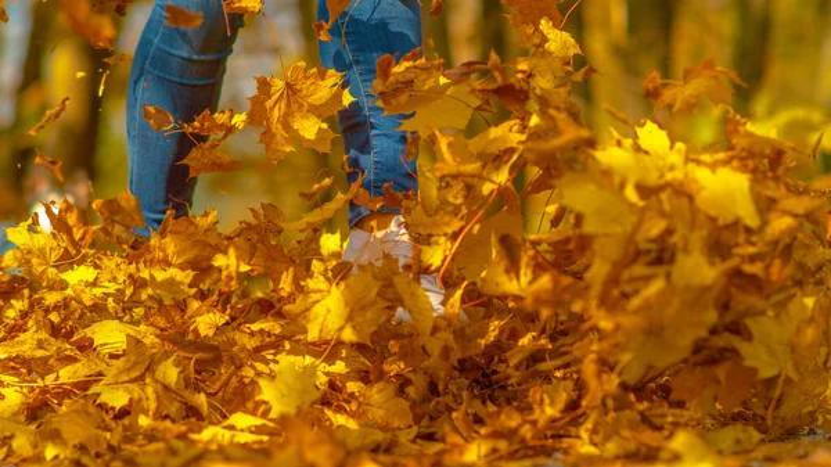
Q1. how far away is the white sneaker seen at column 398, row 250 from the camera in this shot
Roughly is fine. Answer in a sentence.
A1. The distance from the camera to the white sneaker seen at column 398, row 250 comes out to 1.9m.

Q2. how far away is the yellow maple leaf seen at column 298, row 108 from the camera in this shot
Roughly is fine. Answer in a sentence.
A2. The distance from the camera to the yellow maple leaf seen at column 298, row 108 comes out to 1.9m.

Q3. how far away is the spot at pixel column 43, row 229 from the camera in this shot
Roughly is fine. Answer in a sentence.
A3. The distance from the camera to the spot at pixel column 43, row 229 comes out to 2.3m.

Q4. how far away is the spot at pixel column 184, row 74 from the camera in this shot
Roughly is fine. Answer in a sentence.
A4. The distance from the camera to the spot at pixel column 184, row 74 comes out to 2.4m.

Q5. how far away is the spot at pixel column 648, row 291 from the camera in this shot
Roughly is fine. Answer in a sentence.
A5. The distance from the camera to the spot at pixel column 648, row 291 comes out to 1.4m.

